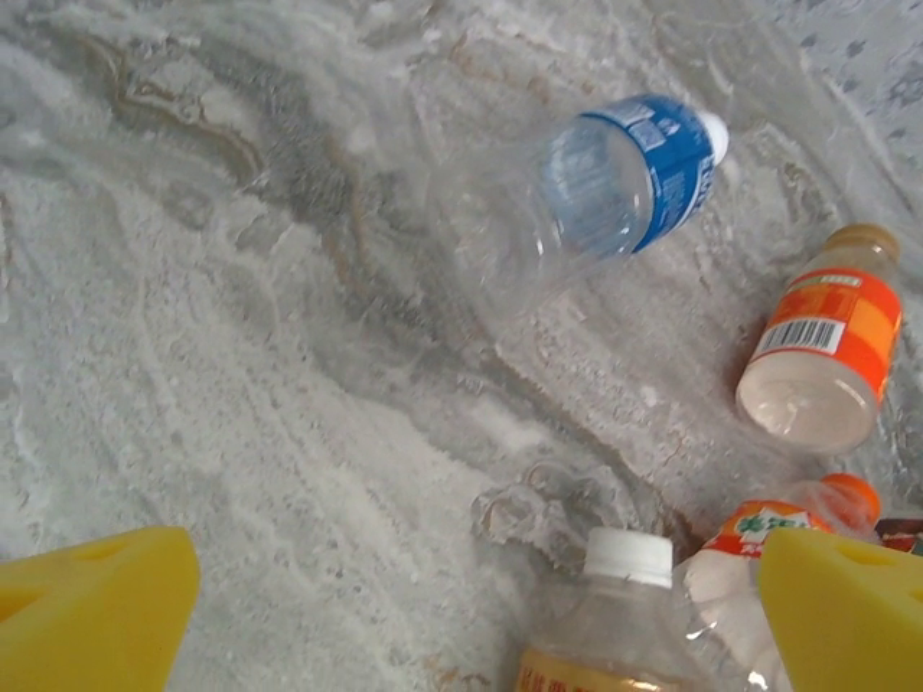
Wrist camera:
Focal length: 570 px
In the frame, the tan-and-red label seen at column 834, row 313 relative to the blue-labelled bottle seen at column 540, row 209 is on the right.
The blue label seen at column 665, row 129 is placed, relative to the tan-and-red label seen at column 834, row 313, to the left in this shot.
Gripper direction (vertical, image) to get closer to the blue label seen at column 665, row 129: up.
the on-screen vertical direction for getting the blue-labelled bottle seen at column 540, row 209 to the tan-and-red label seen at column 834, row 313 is down
